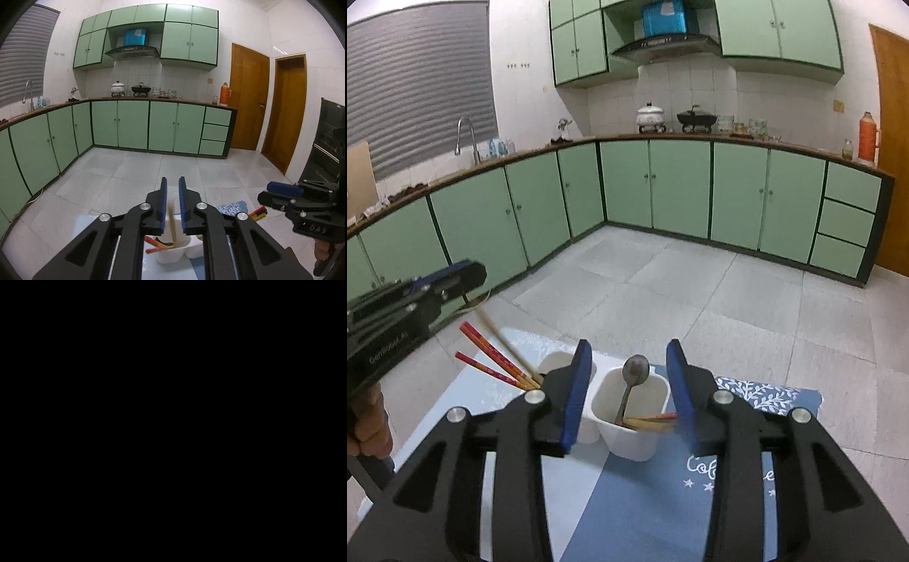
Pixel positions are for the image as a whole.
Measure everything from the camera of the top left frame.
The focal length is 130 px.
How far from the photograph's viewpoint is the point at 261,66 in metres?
1.757

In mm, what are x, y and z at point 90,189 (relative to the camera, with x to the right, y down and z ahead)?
(-791, 420, 1054)

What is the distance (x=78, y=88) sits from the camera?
1.796 metres

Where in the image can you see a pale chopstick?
(173,223)

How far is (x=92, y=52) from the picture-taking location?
4.563 feet

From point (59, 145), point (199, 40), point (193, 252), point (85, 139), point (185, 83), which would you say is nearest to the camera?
point (193, 252)

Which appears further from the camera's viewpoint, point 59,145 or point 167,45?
point 167,45

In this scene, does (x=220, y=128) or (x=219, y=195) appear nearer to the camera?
(x=219, y=195)

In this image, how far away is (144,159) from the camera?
1733mm

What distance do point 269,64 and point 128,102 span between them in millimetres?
2728

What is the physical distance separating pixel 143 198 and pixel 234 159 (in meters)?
1.560

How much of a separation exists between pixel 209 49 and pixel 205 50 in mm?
75

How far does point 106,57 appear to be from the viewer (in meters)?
1.550

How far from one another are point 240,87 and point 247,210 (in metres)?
2.228

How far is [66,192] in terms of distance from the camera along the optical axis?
0.928 metres

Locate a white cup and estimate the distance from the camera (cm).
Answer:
(172, 254), 19.1 cm

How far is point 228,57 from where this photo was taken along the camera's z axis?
1.762m

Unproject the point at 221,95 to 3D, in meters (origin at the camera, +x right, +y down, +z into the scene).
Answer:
(0.704, -0.733, 1.705)

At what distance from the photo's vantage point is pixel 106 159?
5.234ft
